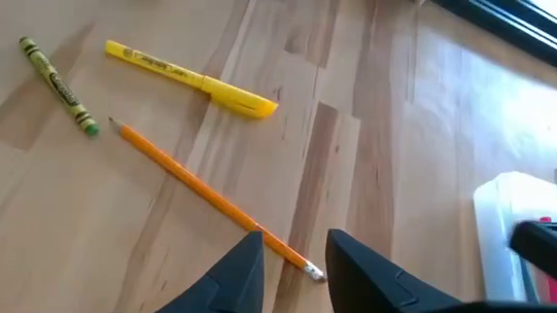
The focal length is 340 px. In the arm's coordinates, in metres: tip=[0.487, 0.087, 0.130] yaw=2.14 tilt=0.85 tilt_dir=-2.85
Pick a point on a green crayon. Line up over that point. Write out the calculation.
Green crayon: pixel (41, 63)
Going straight down, the gripper lands at: (223, 293)
Gap right in the image ~ -0.135 m
Gap up in the image ~ 0.140 m
Image right, in the arm's axes = (cos(yaw), sin(yaw)) = (cos(2.14), sin(2.14)) = (-0.539, 0.842)
Image up, in the arm's axes = (-sin(yaw), cos(yaw)) = (-0.842, -0.539)
Move = gap right * image right + gap up * image up = -0.135 * (-0.539, 0.842) + 0.140 * (-0.842, -0.539) = (-0.045, -0.189) m
New position = tip + move = (0.487, 0.087) + (-0.045, -0.189) = (0.442, -0.102) m
Distance to move = sqrt((-0.045)**2 + (-0.189)**2) = 0.194 m
Lined up to begin with (within 0.02 m)? 0.194 >= 0.02, so no
